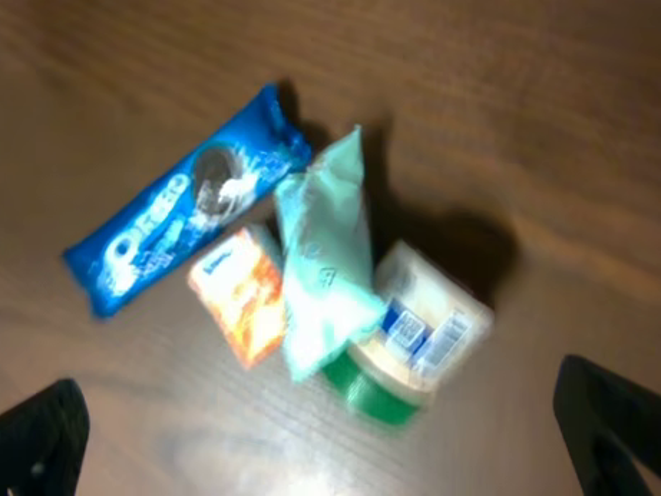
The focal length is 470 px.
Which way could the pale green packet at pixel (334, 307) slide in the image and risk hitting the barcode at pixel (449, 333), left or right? Right
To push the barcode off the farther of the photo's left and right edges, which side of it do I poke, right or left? Right
